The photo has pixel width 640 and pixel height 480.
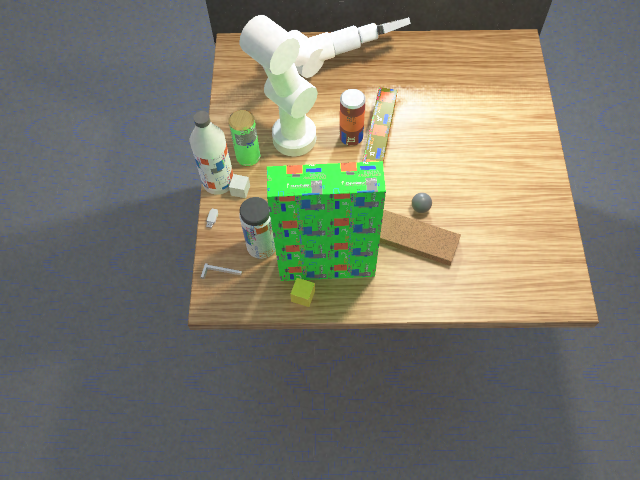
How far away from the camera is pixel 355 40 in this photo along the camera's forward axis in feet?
4.941

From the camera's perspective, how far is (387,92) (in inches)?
59.96

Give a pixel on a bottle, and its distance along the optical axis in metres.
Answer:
(211, 154), 1.317 metres

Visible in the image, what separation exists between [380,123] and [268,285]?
0.442 metres

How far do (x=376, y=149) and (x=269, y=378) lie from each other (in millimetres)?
795

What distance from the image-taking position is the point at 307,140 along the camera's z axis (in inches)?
57.62

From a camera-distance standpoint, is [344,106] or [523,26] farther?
[523,26]

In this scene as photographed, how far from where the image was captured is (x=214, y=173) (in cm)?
137.3

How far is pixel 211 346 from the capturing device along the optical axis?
77.32 inches

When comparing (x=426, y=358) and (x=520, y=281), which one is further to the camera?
(x=426, y=358)

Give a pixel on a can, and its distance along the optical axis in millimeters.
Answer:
[244,137], 1382 millimeters

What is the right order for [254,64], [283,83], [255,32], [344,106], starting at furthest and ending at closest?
[254,64] > [344,106] > [283,83] > [255,32]

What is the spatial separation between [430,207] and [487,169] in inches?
6.91

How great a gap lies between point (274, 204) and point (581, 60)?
5.965 ft

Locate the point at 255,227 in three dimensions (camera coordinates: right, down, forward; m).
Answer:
(-0.120, -0.023, 1.253)

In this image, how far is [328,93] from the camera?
157.0 centimetres

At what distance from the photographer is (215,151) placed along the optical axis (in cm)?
131.5

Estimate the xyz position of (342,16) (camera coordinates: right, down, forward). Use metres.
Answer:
(0.054, -0.536, 1.620)

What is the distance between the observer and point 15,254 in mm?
2119
